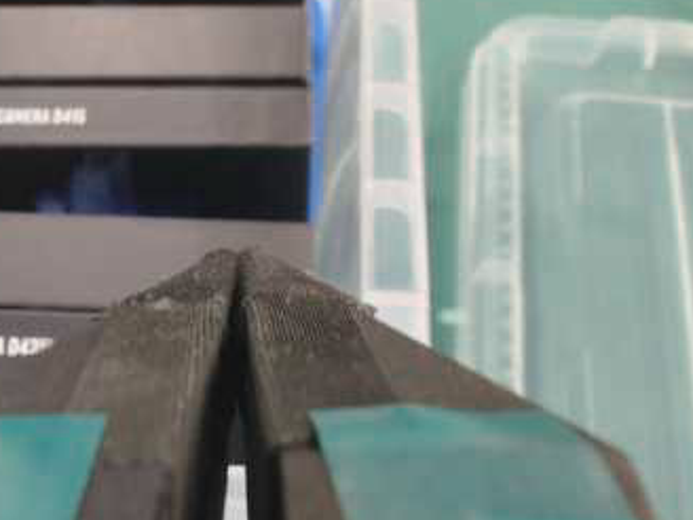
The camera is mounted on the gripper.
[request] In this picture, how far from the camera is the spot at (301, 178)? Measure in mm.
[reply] 358
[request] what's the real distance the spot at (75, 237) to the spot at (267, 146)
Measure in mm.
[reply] 57
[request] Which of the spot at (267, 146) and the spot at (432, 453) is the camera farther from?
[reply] spot at (267, 146)
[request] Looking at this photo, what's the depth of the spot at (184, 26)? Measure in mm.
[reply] 379
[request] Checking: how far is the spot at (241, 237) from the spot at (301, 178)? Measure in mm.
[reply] 35
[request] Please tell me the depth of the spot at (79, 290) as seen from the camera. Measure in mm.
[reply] 317
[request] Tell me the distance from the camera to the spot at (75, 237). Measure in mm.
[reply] 327
